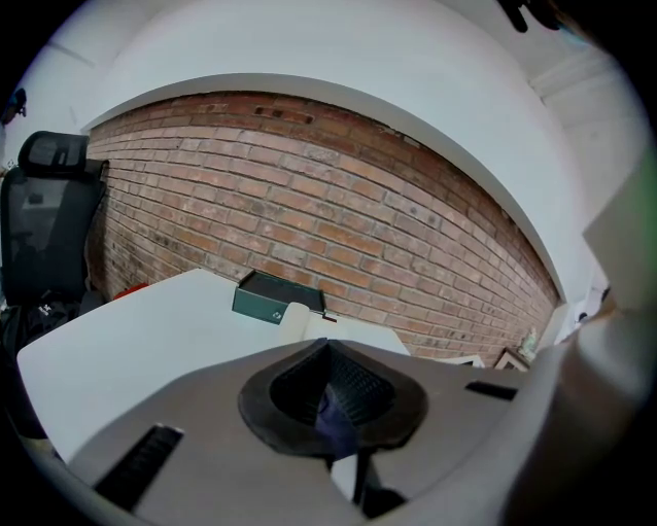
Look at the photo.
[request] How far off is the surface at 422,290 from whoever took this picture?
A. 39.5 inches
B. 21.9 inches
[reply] B. 21.9 inches
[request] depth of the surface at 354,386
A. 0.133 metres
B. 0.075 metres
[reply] B. 0.075 metres
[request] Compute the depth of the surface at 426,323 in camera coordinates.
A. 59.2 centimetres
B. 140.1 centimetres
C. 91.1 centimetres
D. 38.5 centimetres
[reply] A. 59.2 centimetres
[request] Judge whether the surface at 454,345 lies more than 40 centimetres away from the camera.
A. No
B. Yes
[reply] B. Yes
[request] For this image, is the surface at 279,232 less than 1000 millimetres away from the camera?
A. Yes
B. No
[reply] A. Yes
